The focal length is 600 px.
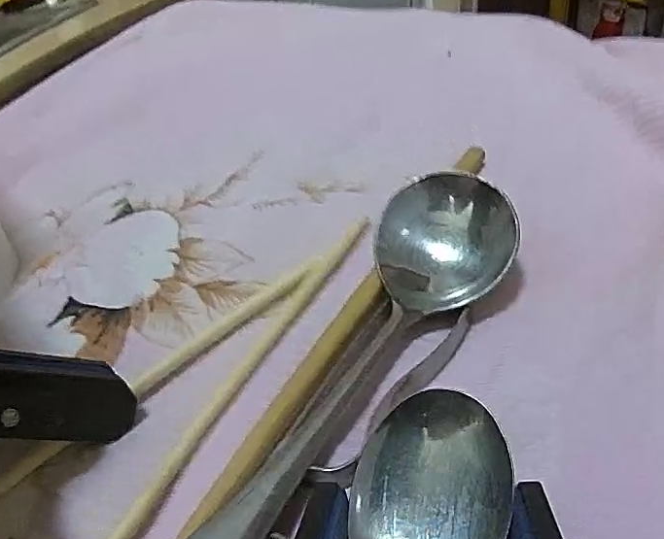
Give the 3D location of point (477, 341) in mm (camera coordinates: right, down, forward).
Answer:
(41, 20, 165)

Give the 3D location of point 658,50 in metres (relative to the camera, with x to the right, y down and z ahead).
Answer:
(0.186, -0.137, 0.300)

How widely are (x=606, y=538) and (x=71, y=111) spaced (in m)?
0.353

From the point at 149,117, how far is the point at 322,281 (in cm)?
17.3

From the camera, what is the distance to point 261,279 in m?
0.198

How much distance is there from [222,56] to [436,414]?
0.305 metres

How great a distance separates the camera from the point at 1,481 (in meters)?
0.144

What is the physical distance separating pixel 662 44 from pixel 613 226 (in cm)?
19.5

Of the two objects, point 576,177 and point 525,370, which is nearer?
point 525,370

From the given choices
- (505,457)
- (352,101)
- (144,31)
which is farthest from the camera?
(144,31)

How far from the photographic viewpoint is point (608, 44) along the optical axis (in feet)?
1.056

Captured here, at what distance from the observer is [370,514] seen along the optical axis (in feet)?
0.364

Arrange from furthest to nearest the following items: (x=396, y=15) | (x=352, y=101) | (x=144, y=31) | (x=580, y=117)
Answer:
(x=144, y=31) > (x=396, y=15) > (x=352, y=101) > (x=580, y=117)

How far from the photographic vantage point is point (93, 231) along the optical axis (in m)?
0.229

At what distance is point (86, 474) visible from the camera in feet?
0.478

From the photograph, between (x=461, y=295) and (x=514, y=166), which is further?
(x=514, y=166)

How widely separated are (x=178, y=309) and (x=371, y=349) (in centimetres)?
6.8

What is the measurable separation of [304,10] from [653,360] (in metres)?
0.367

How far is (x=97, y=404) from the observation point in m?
0.150

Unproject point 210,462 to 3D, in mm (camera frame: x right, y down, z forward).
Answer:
(-32, 48, 145)

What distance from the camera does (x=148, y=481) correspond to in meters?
0.142

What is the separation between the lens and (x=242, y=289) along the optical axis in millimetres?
195

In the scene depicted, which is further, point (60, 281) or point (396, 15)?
point (396, 15)
